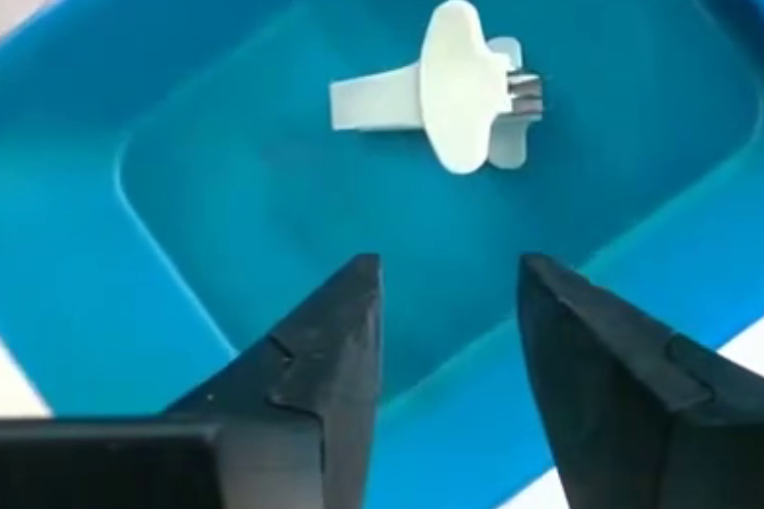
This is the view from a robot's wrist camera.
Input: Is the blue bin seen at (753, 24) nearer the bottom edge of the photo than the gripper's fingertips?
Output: No.
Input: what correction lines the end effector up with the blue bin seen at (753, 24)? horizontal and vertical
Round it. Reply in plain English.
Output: I'd say 9 cm right and 3 cm up.
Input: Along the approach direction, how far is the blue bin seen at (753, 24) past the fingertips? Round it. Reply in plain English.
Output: 8 cm.
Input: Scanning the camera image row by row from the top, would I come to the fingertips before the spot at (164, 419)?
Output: Yes.
